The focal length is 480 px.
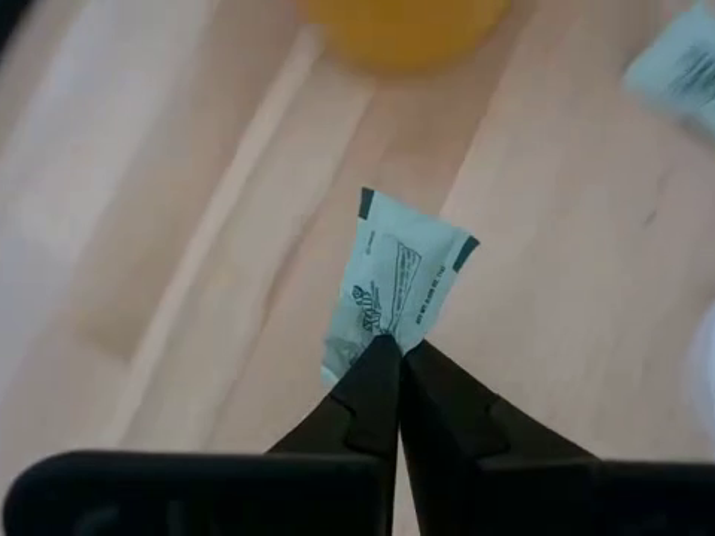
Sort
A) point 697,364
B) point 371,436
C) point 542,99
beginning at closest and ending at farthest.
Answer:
point 371,436
point 697,364
point 542,99

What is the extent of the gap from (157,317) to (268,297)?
0.050m

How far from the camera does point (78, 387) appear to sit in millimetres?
199

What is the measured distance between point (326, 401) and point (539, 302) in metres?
0.139

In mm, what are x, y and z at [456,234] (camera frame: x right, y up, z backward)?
(20, 7, -101)

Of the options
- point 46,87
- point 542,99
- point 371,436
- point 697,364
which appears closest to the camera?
point 371,436

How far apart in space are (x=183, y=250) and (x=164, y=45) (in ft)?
0.342

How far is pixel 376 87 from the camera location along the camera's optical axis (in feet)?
0.704

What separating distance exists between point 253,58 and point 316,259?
10.2 cm

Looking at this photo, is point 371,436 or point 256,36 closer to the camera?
point 371,436

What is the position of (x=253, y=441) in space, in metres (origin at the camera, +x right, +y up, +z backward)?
(-0.041, -0.069, -0.188)

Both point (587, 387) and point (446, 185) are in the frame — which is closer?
point (587, 387)

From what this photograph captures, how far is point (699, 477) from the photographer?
0.114 ft

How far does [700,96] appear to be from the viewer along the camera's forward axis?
7.60 inches

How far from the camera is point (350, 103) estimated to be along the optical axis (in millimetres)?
214

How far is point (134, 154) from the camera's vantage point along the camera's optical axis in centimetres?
21.8

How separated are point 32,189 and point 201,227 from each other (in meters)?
0.088

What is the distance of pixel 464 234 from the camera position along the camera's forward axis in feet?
0.330

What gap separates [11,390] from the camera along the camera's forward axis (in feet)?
0.659

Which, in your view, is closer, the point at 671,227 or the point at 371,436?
the point at 371,436

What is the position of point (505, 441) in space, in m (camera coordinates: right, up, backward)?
(0.019, -0.022, -0.061)

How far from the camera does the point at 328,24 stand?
0.200 m

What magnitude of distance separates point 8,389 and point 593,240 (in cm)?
25.3
